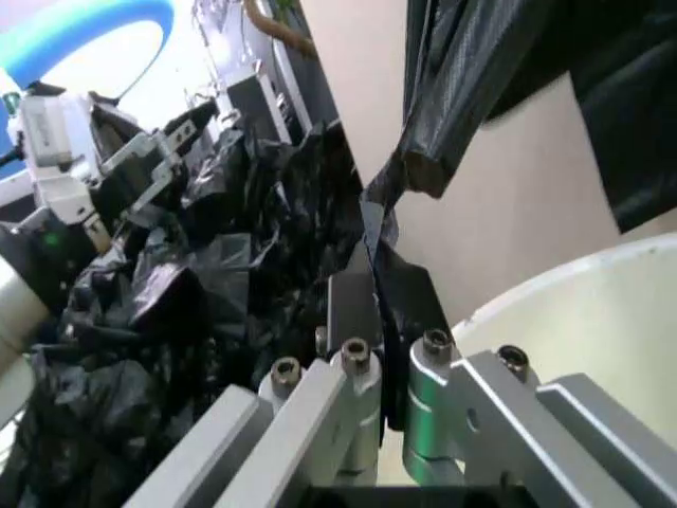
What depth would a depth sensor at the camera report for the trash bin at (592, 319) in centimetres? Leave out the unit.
24.9
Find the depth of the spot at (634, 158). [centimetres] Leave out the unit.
32.5
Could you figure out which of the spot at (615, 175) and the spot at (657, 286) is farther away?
spot at (615, 175)
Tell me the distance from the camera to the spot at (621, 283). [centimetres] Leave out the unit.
24.2
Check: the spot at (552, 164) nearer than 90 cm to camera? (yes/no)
Yes
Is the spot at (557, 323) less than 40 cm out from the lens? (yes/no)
Yes
